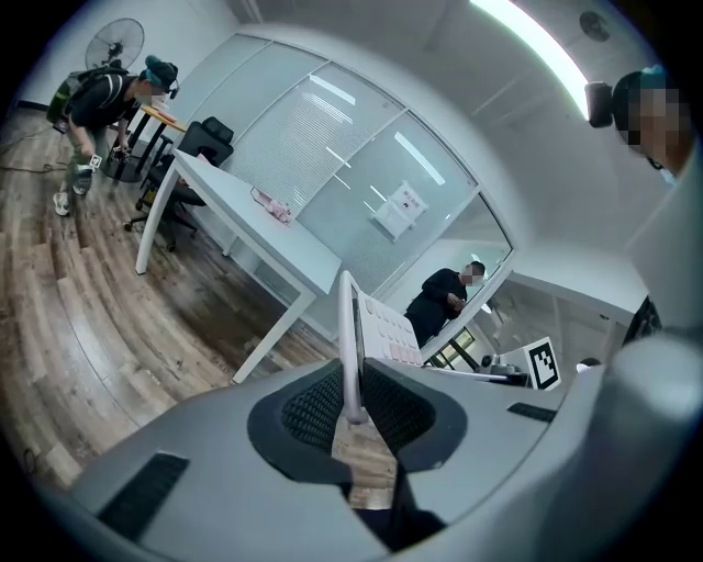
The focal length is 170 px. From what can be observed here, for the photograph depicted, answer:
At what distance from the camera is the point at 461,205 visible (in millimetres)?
1468

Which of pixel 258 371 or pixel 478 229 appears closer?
pixel 258 371

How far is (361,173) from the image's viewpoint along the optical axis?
1400mm

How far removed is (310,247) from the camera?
0.994 meters

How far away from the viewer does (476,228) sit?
1596 millimetres

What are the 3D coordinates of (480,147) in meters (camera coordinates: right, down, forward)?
(1.468, -1.530, 1.293)

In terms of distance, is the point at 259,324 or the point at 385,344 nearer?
the point at 385,344

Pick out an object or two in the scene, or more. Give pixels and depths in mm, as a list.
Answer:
- calculator (376, 326): 141 mm

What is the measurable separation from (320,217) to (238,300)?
1032 mm

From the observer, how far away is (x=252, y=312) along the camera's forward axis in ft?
4.105

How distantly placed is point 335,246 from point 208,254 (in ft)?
4.079

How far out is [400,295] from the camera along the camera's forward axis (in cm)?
179.4

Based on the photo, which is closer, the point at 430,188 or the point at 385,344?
the point at 385,344

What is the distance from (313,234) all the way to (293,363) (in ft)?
3.815

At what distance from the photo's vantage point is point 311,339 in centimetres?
161.0

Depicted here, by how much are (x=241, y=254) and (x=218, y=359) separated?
45.90 inches

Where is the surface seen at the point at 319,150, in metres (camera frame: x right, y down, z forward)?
(-0.312, -1.246, 1.327)

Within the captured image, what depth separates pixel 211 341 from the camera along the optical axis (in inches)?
31.02
